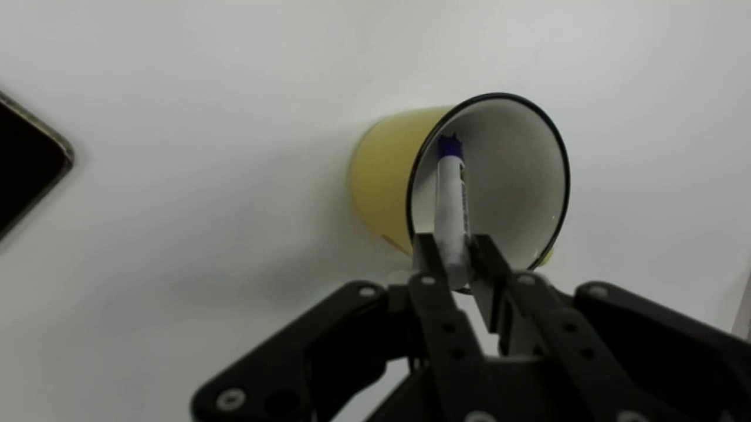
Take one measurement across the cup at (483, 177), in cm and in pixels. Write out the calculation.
Actual size ≈ 12.0 cm
Endpoints: (352, 159), (569, 189)
Size in the image = √((569 − 352)² + (189 − 159)²) = 219 px
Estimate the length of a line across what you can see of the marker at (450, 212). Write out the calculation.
Actual size ≈ 1.4 cm
Endpoints: (433, 214), (467, 211)
Size in the image = √((467 − 433)² + (214 − 211)²) = 34 px
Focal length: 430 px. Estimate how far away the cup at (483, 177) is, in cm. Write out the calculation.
Distance = focal length × actual size / size in the image = 430 × 12.0 / 219 = 23.6 cm
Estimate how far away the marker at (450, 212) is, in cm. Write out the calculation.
Distance = focal length × actual size / size in the image = 430 × 1.4 / 34 = 17.7 cm
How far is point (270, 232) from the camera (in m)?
0.248
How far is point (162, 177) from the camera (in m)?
0.219
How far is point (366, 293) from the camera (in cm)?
11.8
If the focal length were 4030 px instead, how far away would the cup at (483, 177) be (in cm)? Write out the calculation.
Distance = focal length × actual size / size in the image = 4030 × 12.0 / 219 = 220.8 cm
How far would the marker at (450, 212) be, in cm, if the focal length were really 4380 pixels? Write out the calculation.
Distance = focal length × actual size / size in the image = 4380 × 1.4 / 34 = 180.4 cm
